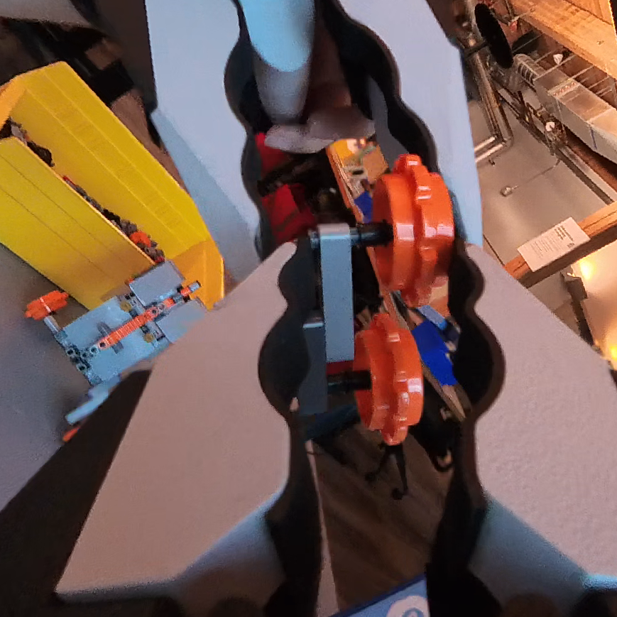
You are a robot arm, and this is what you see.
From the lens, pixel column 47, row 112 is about 712 mm away.
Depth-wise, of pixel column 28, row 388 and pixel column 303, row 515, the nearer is pixel column 303, row 515.
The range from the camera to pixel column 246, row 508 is 73 mm.
